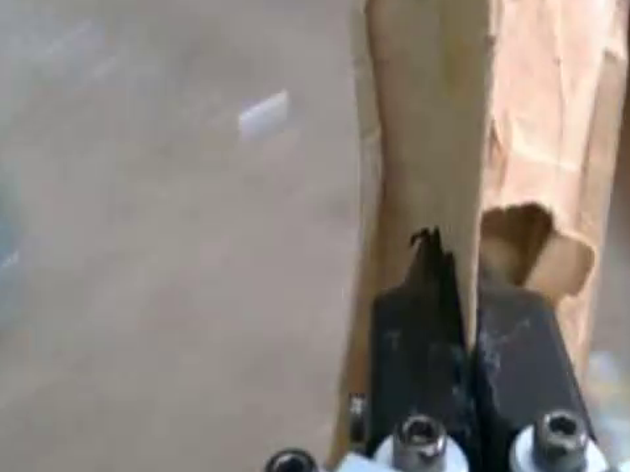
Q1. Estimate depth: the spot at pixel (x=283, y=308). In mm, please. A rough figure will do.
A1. 600

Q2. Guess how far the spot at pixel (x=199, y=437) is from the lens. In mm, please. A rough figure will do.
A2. 495

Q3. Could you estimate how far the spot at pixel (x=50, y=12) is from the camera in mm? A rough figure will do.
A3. 613

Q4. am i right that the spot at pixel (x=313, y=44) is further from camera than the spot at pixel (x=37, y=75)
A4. yes

